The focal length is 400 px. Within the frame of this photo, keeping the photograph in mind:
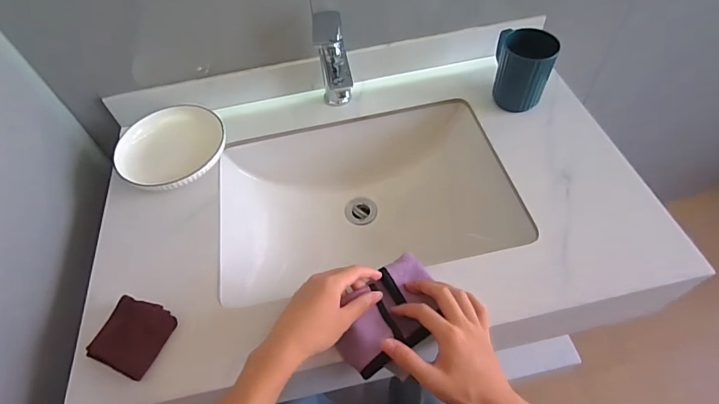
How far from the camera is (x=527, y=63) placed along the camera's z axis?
60.8 cm

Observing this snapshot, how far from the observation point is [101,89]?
0.713 meters

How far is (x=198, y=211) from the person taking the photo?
62.5 centimetres

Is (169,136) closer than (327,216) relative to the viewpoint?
Yes

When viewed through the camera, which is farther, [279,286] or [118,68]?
[118,68]

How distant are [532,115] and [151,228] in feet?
2.081

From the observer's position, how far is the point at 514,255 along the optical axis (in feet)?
1.787

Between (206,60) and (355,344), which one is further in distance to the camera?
(206,60)

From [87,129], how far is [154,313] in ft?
1.319

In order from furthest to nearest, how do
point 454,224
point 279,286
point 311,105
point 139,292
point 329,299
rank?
point 311,105, point 454,224, point 279,286, point 139,292, point 329,299

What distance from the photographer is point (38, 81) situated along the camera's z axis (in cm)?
62.7

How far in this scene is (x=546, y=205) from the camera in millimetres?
579

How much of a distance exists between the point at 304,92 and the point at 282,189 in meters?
0.187

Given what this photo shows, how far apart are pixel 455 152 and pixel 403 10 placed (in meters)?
0.269

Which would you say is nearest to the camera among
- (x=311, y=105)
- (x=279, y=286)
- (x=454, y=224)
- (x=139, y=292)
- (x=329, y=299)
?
(x=329, y=299)

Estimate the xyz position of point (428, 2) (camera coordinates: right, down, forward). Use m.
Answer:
(0.123, -0.355, 0.712)

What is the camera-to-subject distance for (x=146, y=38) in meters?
0.733

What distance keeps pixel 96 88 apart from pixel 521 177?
73.1cm

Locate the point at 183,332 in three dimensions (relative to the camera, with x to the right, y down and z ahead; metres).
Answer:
(-0.225, 0.167, 0.521)

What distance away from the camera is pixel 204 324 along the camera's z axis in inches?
20.81

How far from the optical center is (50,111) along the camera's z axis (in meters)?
0.639

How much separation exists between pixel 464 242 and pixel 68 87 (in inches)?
27.73

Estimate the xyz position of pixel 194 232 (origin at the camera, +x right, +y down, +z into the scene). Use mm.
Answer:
(-244, 45, 600)
